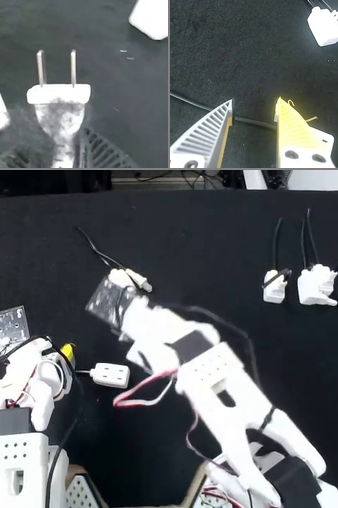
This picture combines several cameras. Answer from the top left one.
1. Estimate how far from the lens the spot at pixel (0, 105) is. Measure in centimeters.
17.5 cm
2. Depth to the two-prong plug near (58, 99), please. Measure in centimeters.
11.6 cm
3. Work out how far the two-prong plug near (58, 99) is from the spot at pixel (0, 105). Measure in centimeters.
7.3 cm
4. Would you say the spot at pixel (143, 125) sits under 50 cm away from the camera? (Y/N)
Y
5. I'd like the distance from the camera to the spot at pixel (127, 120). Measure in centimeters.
21.7 cm
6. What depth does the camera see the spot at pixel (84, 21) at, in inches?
8.4 in
